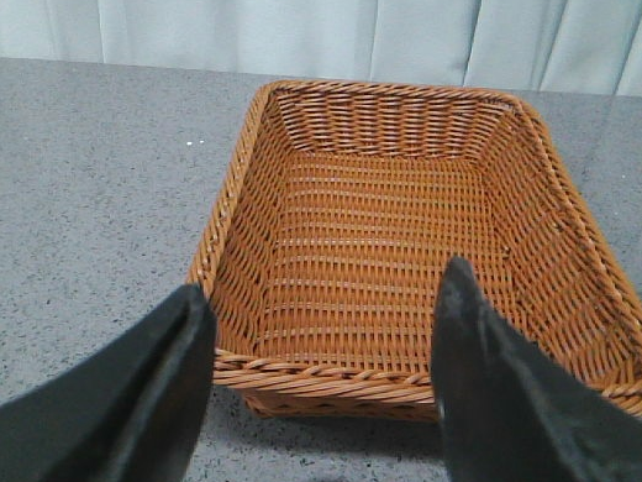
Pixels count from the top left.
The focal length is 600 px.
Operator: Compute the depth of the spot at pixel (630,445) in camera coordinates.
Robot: 7.2 centimetres
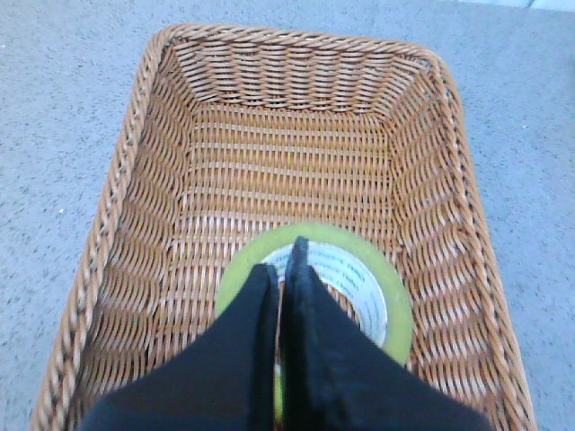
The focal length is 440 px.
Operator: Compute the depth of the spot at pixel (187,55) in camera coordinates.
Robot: 35.9 centimetres
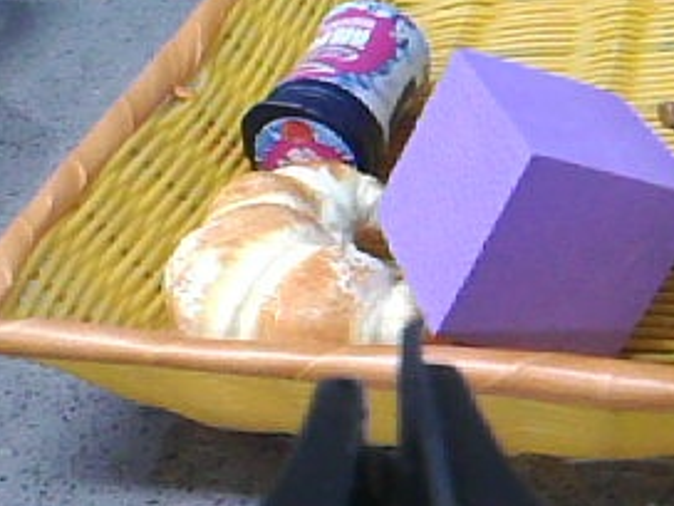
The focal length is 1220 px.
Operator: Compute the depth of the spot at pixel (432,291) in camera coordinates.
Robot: 32.9 centimetres
